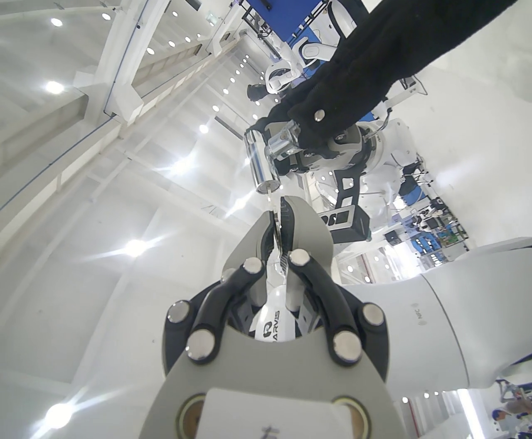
What would you say the width of the chrome cylinder at (264, 174) is? (in millimetres) No need to be exact. Answer in JSON. -> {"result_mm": 18}
